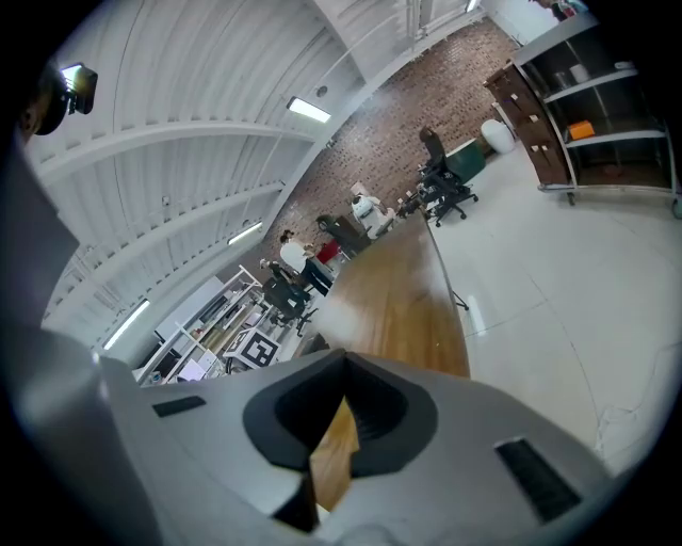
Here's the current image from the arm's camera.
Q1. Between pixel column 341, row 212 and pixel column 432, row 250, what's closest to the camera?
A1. pixel column 432, row 250

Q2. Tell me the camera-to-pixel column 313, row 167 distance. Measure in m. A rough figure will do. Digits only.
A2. 3.1

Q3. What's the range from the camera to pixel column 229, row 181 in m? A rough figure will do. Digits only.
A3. 2.1

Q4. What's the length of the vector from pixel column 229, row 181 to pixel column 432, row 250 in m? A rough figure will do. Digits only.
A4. 3.1

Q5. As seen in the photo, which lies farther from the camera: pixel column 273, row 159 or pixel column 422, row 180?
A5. pixel column 273, row 159

